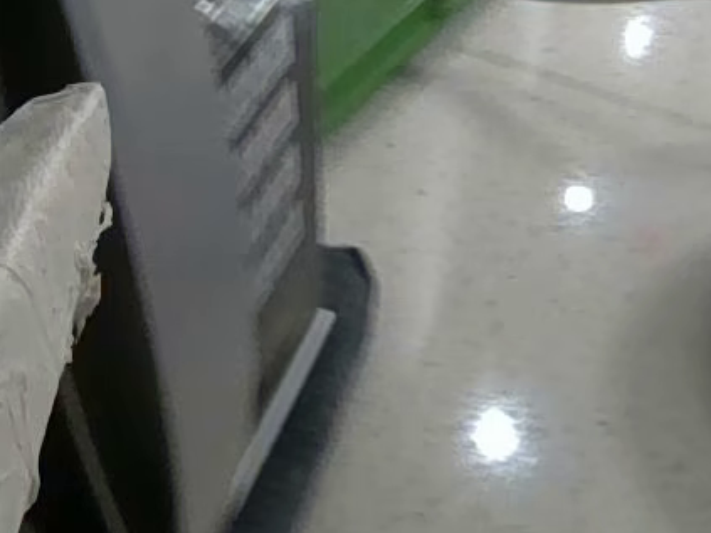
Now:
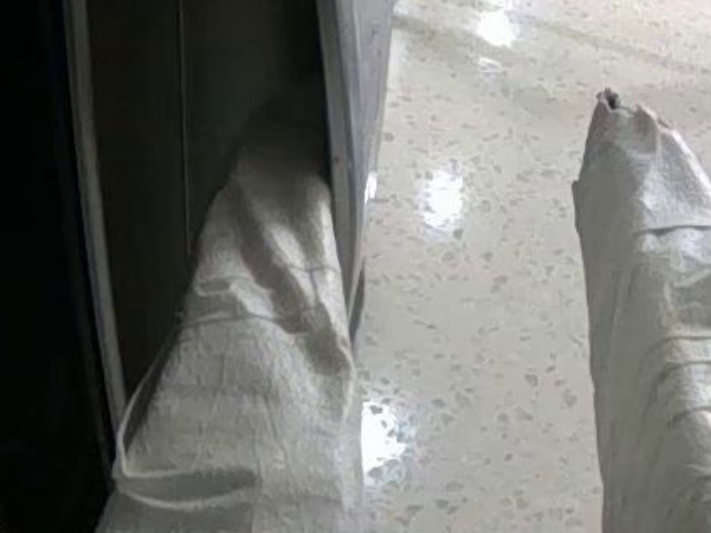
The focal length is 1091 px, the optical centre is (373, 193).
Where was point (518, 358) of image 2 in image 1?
[501, 394]
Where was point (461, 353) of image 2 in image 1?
[454, 388]
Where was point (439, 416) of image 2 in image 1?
[427, 440]
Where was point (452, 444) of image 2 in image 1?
[434, 464]
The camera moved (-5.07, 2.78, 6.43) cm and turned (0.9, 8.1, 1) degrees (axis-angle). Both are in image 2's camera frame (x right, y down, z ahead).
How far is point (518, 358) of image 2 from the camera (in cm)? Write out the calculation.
Match in image 1: (501, 394)
Lens distortion: small
With the camera's turn undone = (501, 394) rotated by (-0.9, -8.1, -1) degrees = (350, 409)
Disparity in x = 350 - 518 = -168 px
Pixels from centre = 350 - 373 = -23 px
Depth = (focal length * move right - pixels from centre * move ahead) / disparity = (1091 * (-5.07) - (-23) * 6.43) / (-168) = (-5531.37 - (-147.89)) / (-168) = -5383.48 / (-168) = 32.0 cm
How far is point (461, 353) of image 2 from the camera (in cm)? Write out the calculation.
Match in image 1: (454, 388)
Lens distortion: small
With the camera's turn undone = (454, 388) rotated by (-0.9, -8.1, -1) degrees = (303, 406)
Disparity in x = 303 - 461 = -158 px
Pixels from centre = 303 - 373 = -70 px
Depth = (focal length * move right - pixels from centre * move ahead) / disparity = (1091 * (-5.07) - (-70) * 6.43) / (-158) = (-5531.37 - (-450.1)) / (-158) = -5081.27 / (-158) = 32.2 cm
